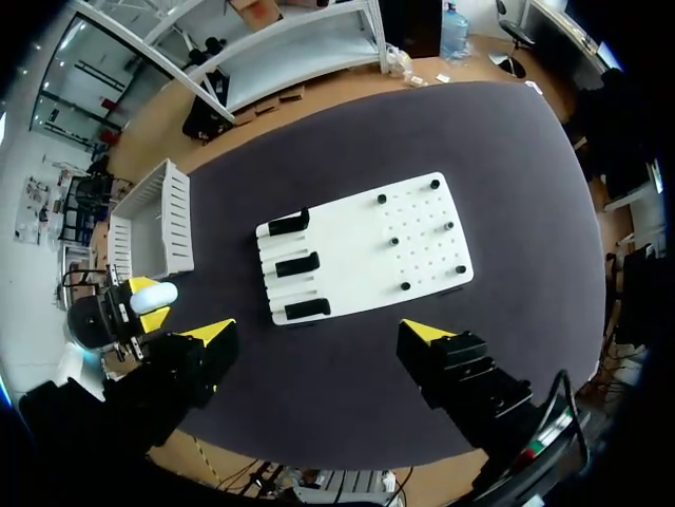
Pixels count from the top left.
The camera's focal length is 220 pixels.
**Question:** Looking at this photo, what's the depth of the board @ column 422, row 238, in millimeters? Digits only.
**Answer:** 279

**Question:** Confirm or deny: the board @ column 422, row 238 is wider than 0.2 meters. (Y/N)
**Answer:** N

